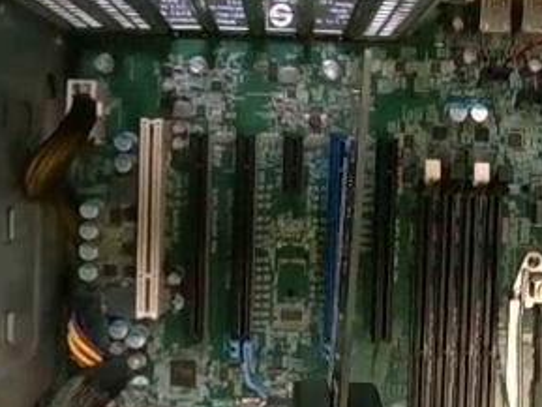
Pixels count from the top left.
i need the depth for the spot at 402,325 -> 33.0 cm
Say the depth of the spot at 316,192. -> 32.9 cm
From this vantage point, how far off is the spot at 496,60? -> 32.5 cm
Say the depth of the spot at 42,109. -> 30.5 cm
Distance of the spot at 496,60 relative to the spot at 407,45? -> 4.0 cm
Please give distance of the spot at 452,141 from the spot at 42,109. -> 17.7 cm
